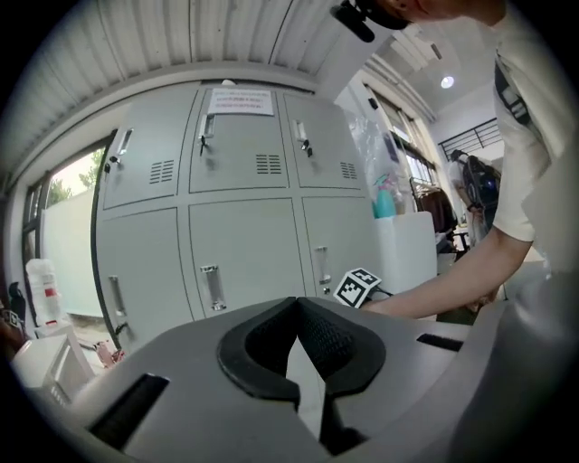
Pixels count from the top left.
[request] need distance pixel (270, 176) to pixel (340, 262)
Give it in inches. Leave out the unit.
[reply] 12.9
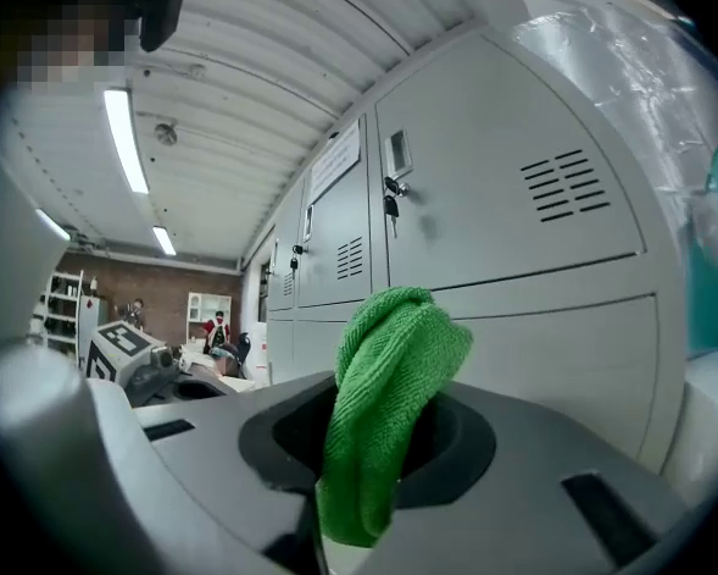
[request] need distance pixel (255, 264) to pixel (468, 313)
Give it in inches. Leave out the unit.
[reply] 170.6
